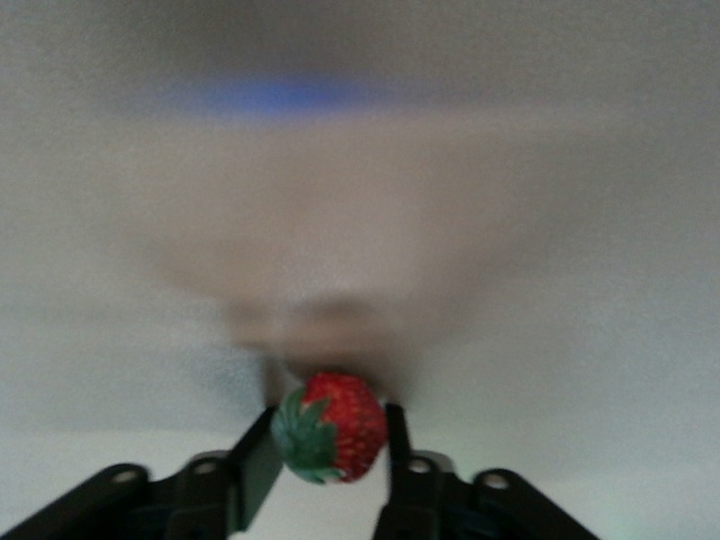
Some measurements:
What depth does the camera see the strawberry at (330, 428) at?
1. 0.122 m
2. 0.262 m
1.
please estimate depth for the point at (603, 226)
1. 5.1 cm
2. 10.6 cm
2.
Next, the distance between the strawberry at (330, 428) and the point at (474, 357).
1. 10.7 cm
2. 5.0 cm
2.
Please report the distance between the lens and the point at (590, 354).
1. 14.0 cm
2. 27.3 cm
1.
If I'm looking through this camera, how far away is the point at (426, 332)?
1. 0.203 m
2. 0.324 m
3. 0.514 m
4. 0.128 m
4.
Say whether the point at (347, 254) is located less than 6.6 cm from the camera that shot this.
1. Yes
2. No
2.
